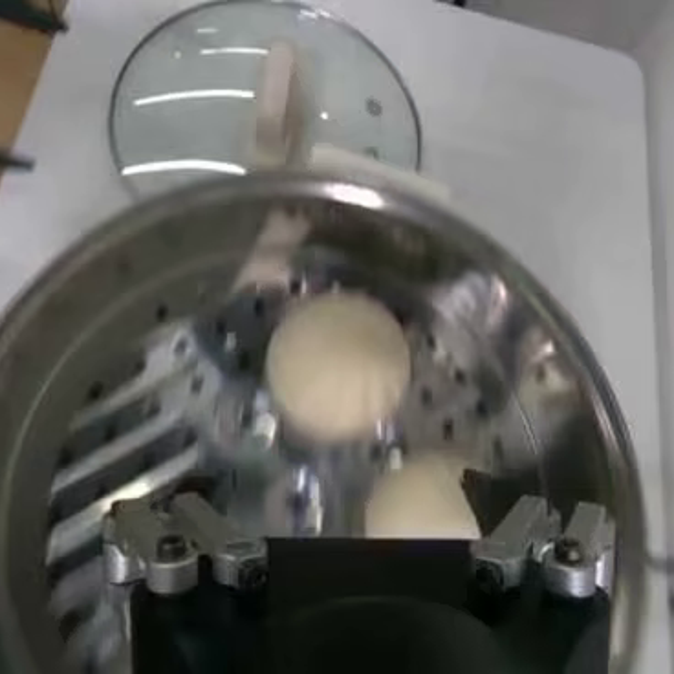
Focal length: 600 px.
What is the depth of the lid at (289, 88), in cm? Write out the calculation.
Physical size ≈ 27.2 cm
Endpoints: (112, 105), (399, 78)
Size in pixels = √((399 − 112)² + (105 − 78)²) = 288 px
Depth = focal length × physical size / size in pixels = 600 × 27.2 / 288 = 56.7 cm
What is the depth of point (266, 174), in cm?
28.5
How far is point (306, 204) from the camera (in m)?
0.30
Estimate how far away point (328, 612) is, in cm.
13.5
